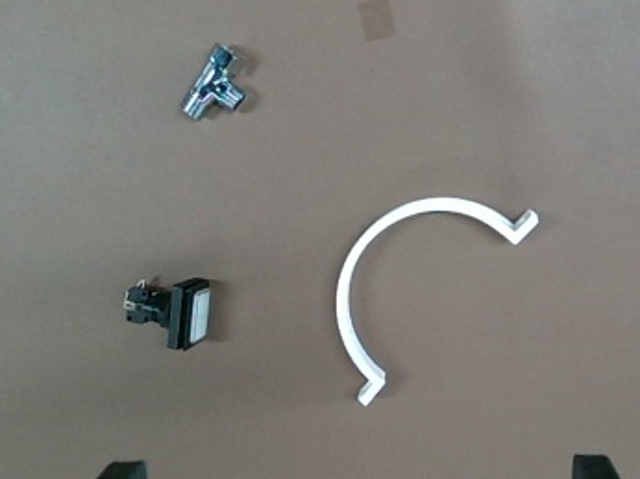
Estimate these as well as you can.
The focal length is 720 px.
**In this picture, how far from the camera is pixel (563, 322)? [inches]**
approx. 21.6 inches

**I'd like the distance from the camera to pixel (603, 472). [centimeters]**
approx. 13.5 centimeters

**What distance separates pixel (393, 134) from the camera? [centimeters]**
approx. 54.4 centimeters

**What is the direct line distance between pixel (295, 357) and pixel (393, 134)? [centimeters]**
approx. 19.4 centimeters

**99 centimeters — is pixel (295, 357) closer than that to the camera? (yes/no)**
yes

